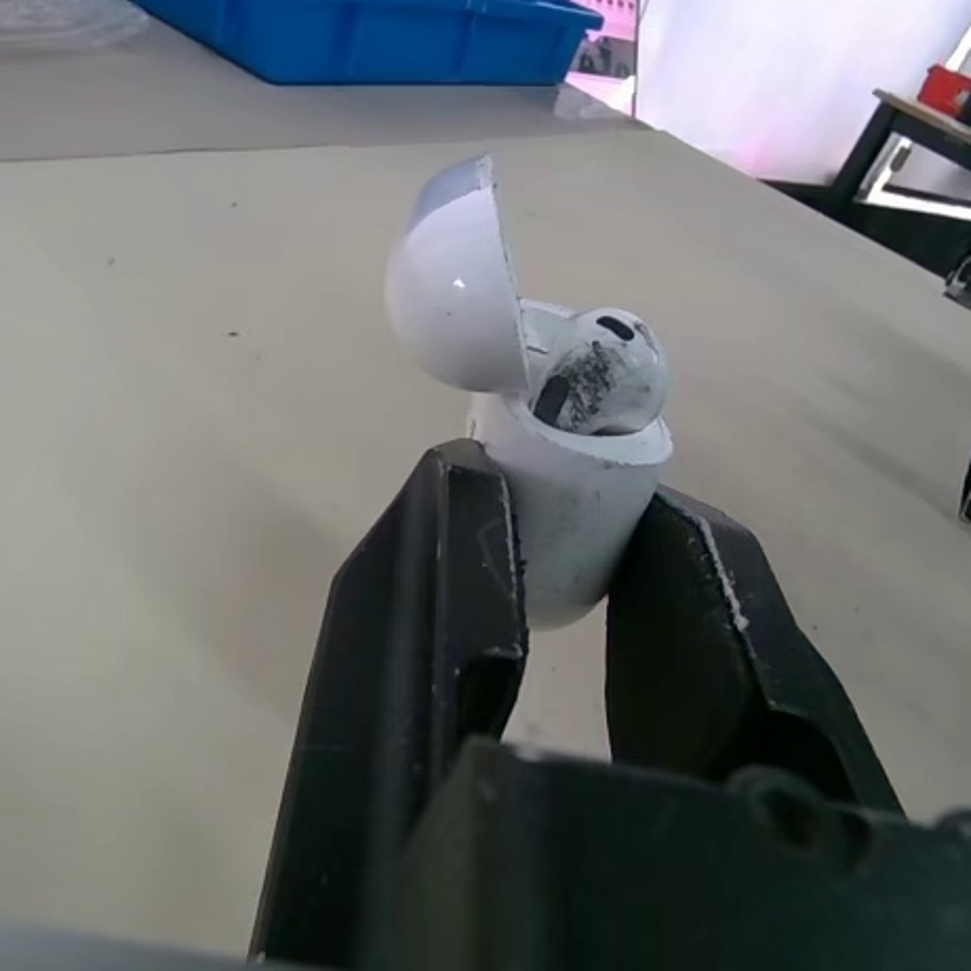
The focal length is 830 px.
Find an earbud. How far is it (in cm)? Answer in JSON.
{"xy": [603, 382], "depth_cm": 8.1}
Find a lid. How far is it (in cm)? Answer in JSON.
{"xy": [453, 308], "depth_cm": 7.4}
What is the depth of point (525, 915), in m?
0.04
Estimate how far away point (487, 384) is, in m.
0.08
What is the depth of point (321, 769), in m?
0.06
